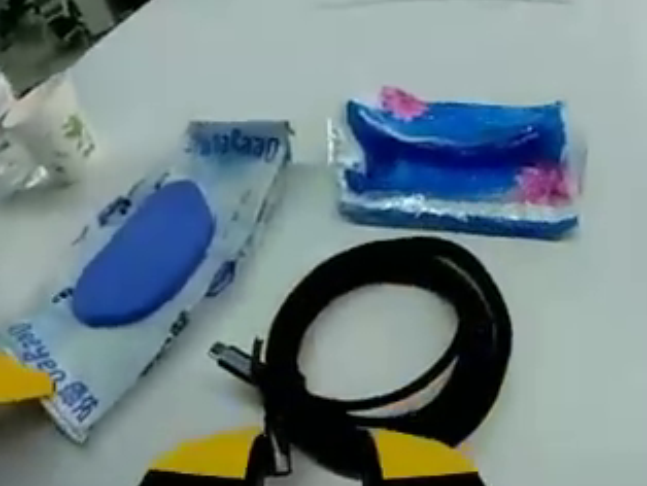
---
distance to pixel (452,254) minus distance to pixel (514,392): 39 mm.
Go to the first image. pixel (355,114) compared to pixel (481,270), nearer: Pixel (481,270).
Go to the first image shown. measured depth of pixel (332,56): 369 mm.
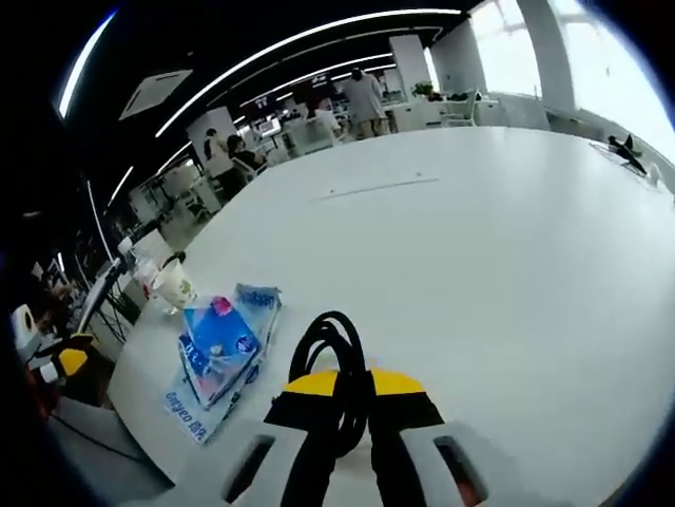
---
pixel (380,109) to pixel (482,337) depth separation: 2010 mm.
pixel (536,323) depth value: 151 mm.
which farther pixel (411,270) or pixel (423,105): Pixel (423,105).
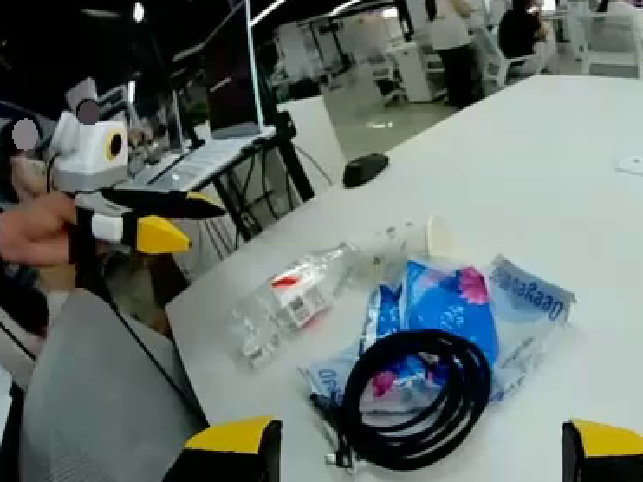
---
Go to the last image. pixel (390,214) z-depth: 513 mm.
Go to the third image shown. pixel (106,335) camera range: 365 mm.
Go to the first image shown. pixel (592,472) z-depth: 126 mm.
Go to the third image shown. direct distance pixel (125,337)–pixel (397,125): 3485 mm.
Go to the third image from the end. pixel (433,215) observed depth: 217 mm.
